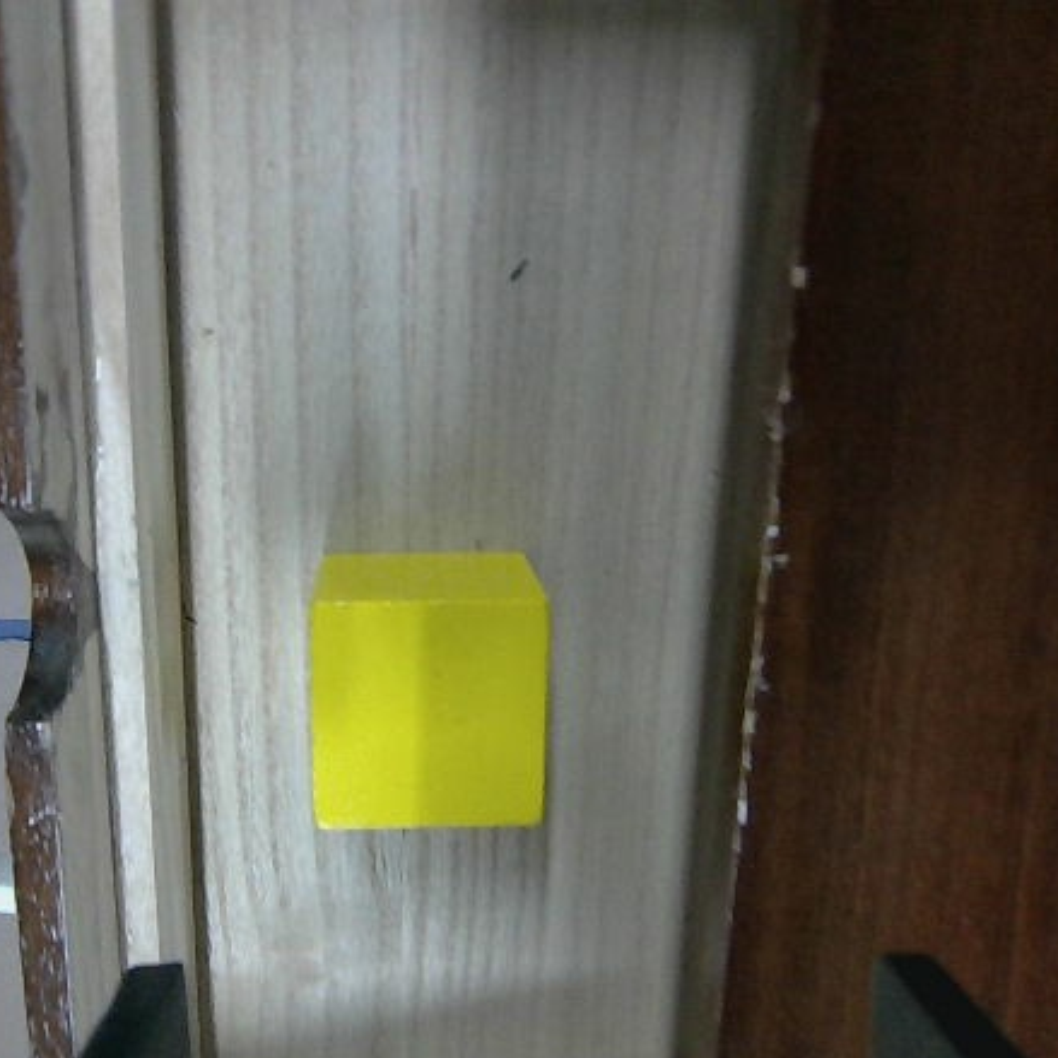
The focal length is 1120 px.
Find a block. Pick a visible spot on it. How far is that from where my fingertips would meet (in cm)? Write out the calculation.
Where the fingertips would meet: pixel (522, 983), depth ≈ 16.0 cm
Block: pixel (425, 639), depth ≈ 22.5 cm
Ahead = object depth - fingertip depth = 22.5 - 16.0 = 6.5 cm
Right of the fingertips ≈ -1.4 cm
Down from the fingertips ≈ -4.6 cm
Straight-line distance = √(ahead² + right² + down²) = √(6.5² + (-1.4)² + (-4.6)²) = 8.1 cm
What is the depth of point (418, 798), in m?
0.233
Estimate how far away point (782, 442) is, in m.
0.181
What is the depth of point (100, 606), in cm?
23.2
